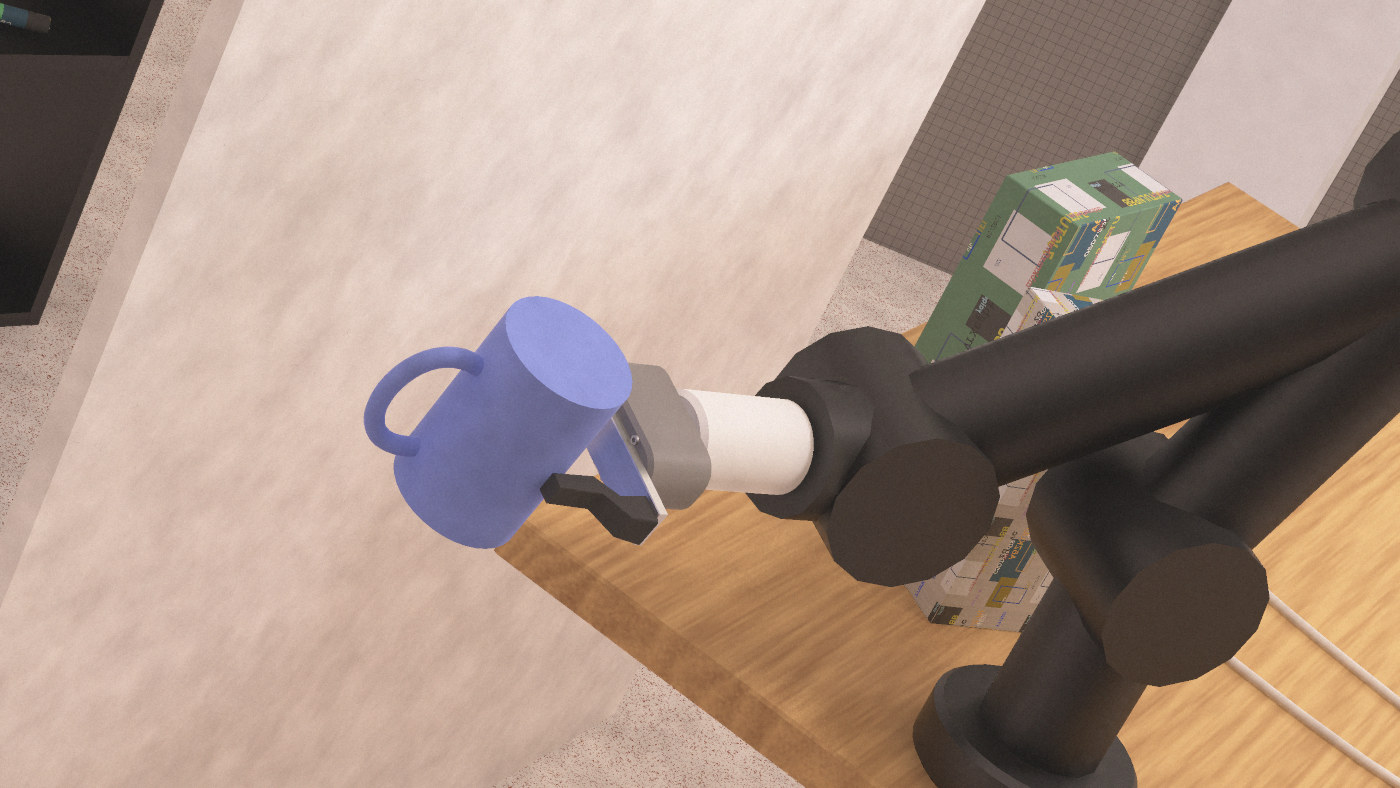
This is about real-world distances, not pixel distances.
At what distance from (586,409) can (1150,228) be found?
2.311 feet

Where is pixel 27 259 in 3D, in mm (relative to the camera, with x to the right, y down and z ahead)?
(-711, -142, 3367)

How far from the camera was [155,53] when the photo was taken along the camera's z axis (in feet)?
13.329

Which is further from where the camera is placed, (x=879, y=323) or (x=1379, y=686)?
(x=879, y=323)

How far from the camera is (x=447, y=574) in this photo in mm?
2599

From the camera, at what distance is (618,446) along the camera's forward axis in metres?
1.543

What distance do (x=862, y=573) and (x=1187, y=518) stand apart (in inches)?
6.73

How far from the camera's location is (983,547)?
1863mm

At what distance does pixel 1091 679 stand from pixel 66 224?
1.872m

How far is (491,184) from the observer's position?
2215 millimetres

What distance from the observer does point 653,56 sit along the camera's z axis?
2316mm

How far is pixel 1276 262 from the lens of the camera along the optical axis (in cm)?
163.1

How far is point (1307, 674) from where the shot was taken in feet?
6.693

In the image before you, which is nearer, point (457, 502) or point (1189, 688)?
point (457, 502)

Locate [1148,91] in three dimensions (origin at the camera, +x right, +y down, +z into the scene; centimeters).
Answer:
(62.2, -42.0, 442.0)

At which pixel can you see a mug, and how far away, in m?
(502, 419), 1.478 m

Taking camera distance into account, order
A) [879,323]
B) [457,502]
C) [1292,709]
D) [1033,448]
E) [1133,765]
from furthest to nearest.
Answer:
[879,323], [1292,709], [1133,765], [1033,448], [457,502]

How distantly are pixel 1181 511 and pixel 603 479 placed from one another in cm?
31.8
